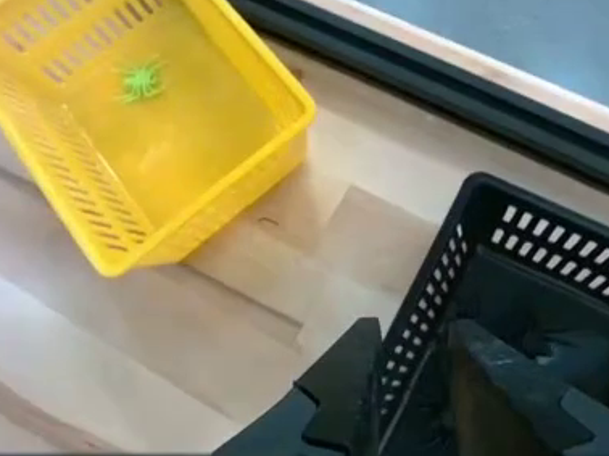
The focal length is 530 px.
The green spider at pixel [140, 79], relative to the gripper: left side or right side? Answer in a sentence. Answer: To bring the tool in line with the green spider at pixel [140, 79], nudge it left.
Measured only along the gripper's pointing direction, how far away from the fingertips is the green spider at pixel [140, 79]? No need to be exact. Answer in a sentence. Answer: Along the tool axis, the green spider at pixel [140, 79] sits beyond the tool tip by 21 cm.
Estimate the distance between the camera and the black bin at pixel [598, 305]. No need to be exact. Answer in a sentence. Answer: Along the camera's viewing axis, the black bin at pixel [598, 305] is 24 cm out.
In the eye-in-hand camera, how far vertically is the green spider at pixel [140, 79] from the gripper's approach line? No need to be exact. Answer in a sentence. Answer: In the wrist camera image, the vertical offset of the green spider at pixel [140, 79] from the gripper's pointing line is 5 cm up.
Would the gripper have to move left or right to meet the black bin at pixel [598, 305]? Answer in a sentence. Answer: To reach the black bin at pixel [598, 305], the hand has to go right.
